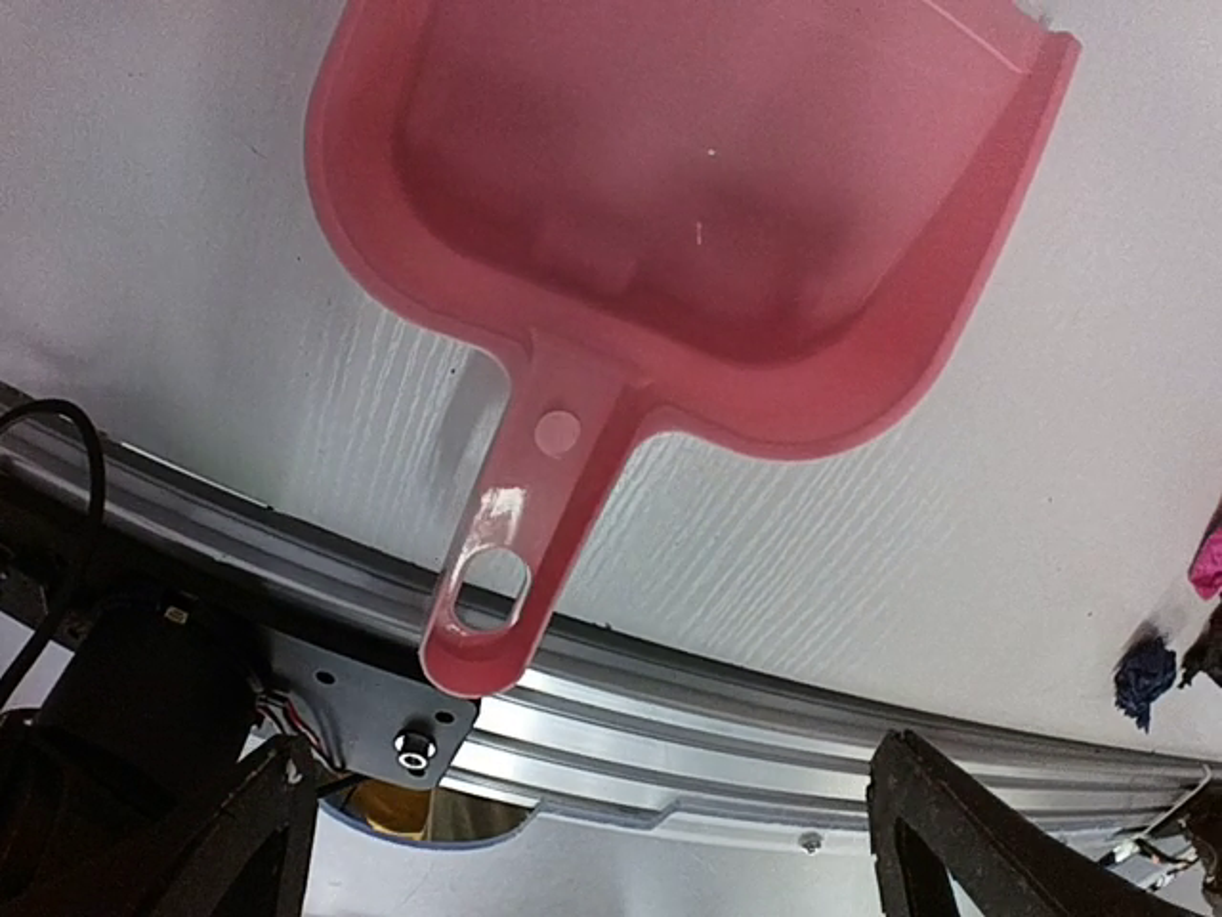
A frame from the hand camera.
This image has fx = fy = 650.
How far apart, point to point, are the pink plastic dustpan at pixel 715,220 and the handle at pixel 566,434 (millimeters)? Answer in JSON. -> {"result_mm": 59}
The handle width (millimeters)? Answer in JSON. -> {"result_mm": 25}
